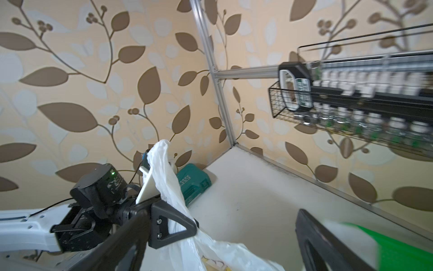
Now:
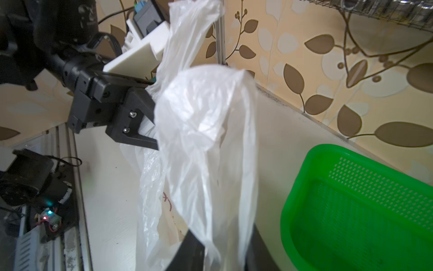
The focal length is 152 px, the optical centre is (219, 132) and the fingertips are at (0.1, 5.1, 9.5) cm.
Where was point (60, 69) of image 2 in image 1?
[117, 219]
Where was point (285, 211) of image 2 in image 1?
out of view
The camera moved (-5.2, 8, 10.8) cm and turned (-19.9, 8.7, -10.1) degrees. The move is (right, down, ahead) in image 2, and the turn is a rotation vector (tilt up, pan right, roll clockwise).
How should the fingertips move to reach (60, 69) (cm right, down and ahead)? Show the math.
Same point in image 1: (117, 219)
Lens distortion: small, but non-square pixels can throw off triangulation
Estimated depth ≈ 17.1 cm
Right of the camera ≈ -18.1 cm
Down from the camera ≈ -6.7 cm
From the fingertips = (right, down, depth) - fingertips = (-18.1, -6.7, 17.1) - (0.1, 5.1, 9.5) = (-18.2, -11.8, 7.6) cm
Would closing now pinch that exact spot? no
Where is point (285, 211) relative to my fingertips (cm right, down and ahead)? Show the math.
Same point in image 1: out of view, so can't triangulate
Estimated depth ≈ 28.0 cm
Right of the camera ≈ 12.1 cm
Down from the camera ≈ 13.5 cm
From the fingertips = (right, down, depth) - fingertips = (12.1, 13.5, 28.0) - (0.1, 5.1, 9.5) = (12.0, 8.4, 18.5) cm
Would closing now pinch that exact spot? no
